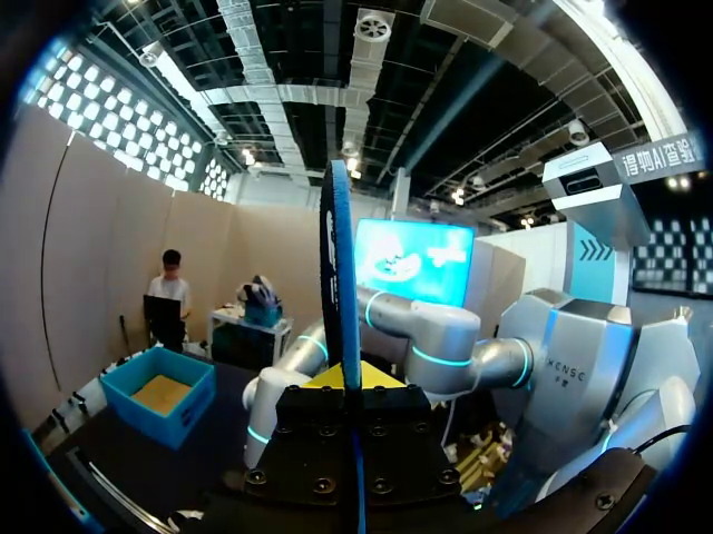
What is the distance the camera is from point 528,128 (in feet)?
10.268

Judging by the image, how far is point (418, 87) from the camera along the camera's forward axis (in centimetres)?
333.3

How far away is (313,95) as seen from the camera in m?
3.431

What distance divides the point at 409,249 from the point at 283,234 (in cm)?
142.1

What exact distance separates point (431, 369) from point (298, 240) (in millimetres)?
2327

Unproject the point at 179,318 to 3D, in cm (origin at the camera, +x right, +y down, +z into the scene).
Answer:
(-146.6, 38.9, 155.3)

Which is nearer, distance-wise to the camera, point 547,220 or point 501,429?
point 501,429

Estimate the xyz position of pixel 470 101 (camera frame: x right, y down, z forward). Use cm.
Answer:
(192.3, -283.7, 279.4)

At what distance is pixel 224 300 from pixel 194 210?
44.74 inches

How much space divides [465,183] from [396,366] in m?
5.620

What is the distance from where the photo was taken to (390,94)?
12.107 ft

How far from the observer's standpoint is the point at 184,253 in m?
2.118

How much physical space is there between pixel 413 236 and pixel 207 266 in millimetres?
2275

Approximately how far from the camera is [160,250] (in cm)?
187.6

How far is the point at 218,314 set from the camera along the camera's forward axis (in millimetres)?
1989

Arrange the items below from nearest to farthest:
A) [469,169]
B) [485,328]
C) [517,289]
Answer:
[485,328]
[517,289]
[469,169]

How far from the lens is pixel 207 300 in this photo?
7.896 feet

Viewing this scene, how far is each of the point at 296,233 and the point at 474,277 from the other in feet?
6.460

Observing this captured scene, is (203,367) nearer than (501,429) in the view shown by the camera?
Yes

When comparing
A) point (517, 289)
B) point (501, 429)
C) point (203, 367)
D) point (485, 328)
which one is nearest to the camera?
point (203, 367)

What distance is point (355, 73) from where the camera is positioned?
2827 millimetres

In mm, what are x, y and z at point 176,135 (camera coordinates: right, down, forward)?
(-4374, -3375, 3782)

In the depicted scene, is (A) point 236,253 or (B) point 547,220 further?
(B) point 547,220
